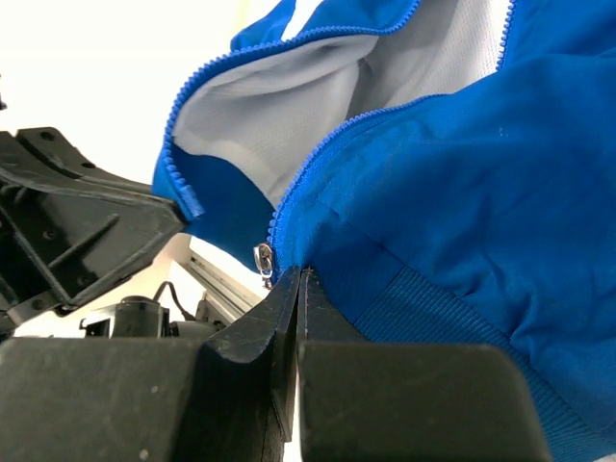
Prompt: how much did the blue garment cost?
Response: can't tell from a photo

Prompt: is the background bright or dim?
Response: it's very bright, with the white areas looking washed out.

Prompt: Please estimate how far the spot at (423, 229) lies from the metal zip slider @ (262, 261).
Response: 2.8 inches

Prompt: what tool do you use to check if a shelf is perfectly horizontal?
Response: a spirit level

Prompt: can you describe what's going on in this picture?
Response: dark robot gripper parts are reaching in from the left and bottom, close to a blue piece of fabric with an open zipper and a pale grey lining. the fabric has a ribbed band and lies on a bright white surface. there's also some dark equipment near the lower left.

